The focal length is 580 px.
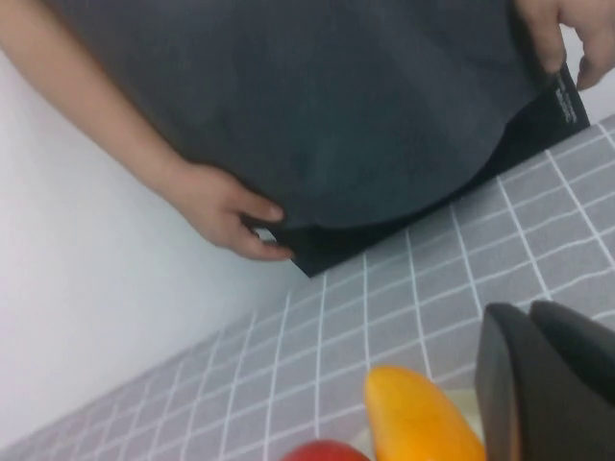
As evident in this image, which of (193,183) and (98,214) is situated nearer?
(193,183)

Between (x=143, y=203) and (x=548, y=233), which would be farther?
(x=143, y=203)

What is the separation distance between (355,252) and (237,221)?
0.172 metres

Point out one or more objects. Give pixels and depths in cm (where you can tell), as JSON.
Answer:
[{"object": "apple", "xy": [322, 449]}, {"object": "fruit", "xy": [418, 418], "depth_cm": 33.6}]

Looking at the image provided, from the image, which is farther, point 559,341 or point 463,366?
point 463,366

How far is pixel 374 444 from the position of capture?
34.9cm

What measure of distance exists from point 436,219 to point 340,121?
173mm

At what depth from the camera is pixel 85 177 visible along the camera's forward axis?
2.433 ft

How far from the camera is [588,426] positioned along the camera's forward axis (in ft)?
0.221

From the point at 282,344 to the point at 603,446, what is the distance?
542mm

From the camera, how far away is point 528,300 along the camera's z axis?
1.457 feet

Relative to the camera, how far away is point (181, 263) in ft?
2.657

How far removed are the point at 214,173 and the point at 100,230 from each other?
0.337 meters

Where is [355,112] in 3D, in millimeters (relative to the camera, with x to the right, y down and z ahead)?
(46, -103, 480)

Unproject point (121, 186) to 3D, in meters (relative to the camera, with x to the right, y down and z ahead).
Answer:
(-0.230, -0.065, 0.750)

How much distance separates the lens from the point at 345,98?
1.544ft

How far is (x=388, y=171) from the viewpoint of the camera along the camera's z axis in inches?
20.51

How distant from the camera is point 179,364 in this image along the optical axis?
2.336 feet
